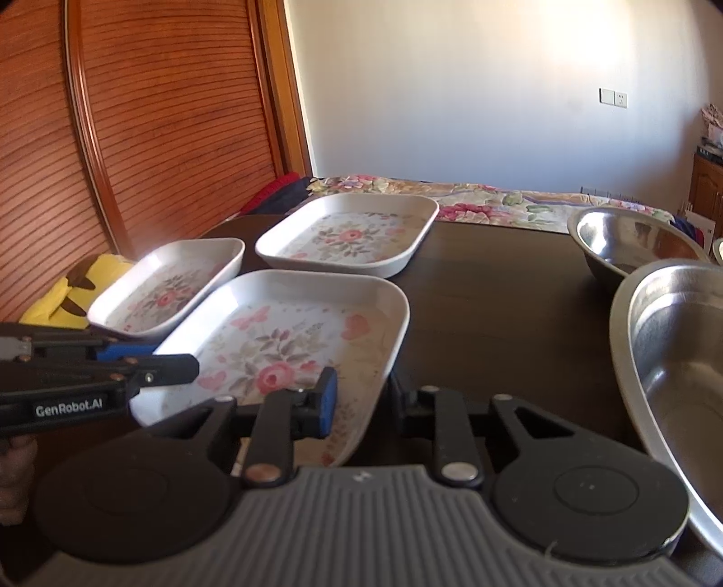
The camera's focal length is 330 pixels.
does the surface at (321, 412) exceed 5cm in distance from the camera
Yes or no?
Yes
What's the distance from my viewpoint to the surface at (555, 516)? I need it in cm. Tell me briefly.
The distance from the camera to the surface at (555, 516) is 4.0cm.
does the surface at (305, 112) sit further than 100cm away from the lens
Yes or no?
Yes
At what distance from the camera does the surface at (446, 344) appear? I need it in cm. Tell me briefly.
The z-distance from the camera to the surface at (446, 344) is 18.4cm.
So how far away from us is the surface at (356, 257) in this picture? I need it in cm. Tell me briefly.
Seen from the camera, the surface at (356, 257) lies at a depth of 27.4cm.
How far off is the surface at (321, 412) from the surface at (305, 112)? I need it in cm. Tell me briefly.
Measured point to point, the surface at (305, 112) and the surface at (321, 412) are 227.8cm apart.
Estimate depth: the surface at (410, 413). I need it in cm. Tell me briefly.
The camera sees the surface at (410, 413) at a depth of 9.4cm.
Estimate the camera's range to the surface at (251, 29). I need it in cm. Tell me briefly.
From the viewpoint of this photo, the surface at (251, 29) is 83.4cm away.
